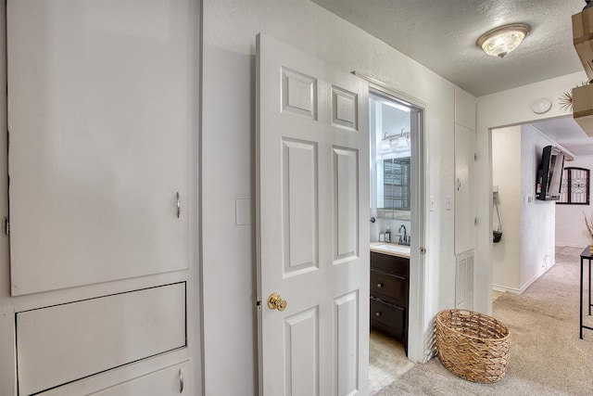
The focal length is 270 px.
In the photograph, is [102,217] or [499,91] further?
[499,91]

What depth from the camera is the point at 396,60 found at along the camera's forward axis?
1947 mm

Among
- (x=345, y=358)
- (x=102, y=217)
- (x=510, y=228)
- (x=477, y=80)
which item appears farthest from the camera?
(x=510, y=228)

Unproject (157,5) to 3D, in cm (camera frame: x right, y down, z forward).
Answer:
(-53, -73, 103)

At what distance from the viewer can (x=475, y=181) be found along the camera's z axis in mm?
2830

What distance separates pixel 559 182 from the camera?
16.4ft

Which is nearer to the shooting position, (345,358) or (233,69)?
(233,69)

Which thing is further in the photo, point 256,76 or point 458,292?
point 458,292

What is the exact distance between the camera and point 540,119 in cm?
252

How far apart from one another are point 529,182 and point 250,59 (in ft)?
15.4

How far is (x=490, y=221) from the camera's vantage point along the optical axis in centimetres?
277

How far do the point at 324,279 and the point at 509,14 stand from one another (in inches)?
71.5

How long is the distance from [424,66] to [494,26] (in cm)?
56

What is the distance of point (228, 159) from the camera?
3.80 feet

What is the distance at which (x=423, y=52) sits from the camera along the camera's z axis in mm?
1978

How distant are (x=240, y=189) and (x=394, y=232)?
7.85 feet

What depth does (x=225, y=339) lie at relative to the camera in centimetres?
114

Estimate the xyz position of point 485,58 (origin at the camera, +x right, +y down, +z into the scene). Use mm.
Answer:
(1452, -1065, 2082)

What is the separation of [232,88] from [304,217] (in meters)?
0.65

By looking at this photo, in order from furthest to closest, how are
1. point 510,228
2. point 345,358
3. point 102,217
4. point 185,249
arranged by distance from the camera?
point 510,228 → point 345,358 → point 185,249 → point 102,217

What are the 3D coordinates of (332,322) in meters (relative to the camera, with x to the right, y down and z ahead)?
(0.18, 0.64, 1.40)

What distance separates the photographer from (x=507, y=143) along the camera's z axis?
12.6 ft

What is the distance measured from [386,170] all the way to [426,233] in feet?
4.07
